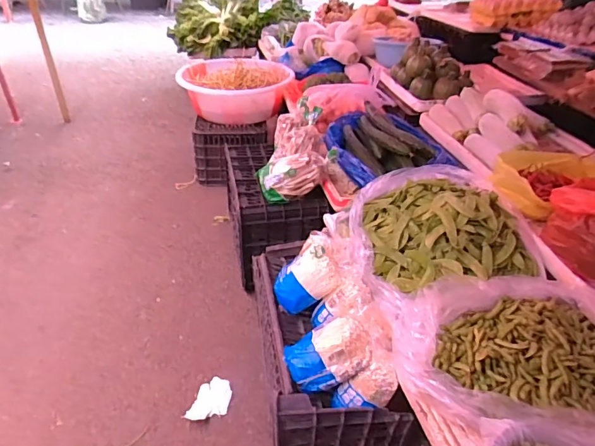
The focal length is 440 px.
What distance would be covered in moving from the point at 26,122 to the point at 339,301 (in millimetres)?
2399

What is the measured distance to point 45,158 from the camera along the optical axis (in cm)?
215.7

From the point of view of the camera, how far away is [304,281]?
93.5 cm

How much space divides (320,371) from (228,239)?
0.96 metres

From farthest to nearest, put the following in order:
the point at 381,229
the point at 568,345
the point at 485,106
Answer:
the point at 485,106, the point at 381,229, the point at 568,345

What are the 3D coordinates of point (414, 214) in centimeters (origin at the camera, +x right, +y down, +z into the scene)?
(26.2, -1.9, 97.4)

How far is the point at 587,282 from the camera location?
32.61 inches

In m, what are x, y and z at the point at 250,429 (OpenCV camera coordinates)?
(-0.115, 0.505, 1.064)

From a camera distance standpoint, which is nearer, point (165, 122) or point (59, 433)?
point (59, 433)

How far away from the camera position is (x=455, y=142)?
1.38 m

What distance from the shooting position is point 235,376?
3.842 feet

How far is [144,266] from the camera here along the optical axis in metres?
1.53

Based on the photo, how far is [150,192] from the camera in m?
1.96

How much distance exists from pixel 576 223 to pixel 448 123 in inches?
26.70

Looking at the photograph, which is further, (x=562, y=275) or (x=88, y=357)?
(x=88, y=357)

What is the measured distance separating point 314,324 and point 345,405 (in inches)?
7.49

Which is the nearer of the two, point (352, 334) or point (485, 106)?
point (352, 334)

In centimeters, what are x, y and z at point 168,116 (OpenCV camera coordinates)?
(-80.6, -66.4, 272.0)

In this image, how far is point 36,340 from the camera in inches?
48.49

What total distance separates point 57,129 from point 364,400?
2.36 metres

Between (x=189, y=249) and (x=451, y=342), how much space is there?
43.35 inches

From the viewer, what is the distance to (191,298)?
142.3 centimetres

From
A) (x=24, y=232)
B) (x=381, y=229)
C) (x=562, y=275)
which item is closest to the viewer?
(x=562, y=275)
